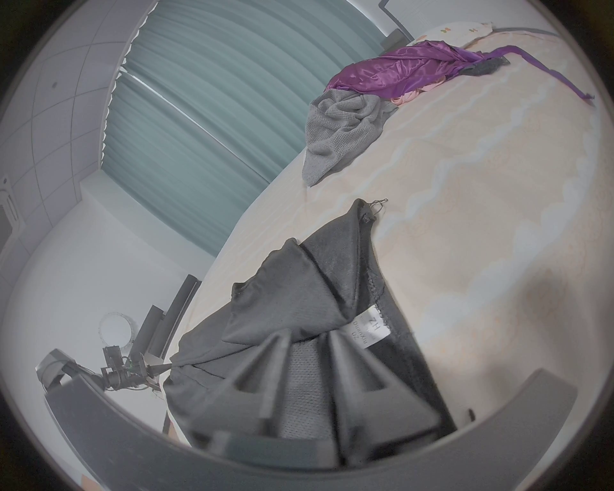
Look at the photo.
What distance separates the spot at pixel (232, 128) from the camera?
Somewhere near 1.254 meters.
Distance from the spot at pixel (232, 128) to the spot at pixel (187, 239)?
~1.869 meters
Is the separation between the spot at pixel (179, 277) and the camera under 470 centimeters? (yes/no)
yes
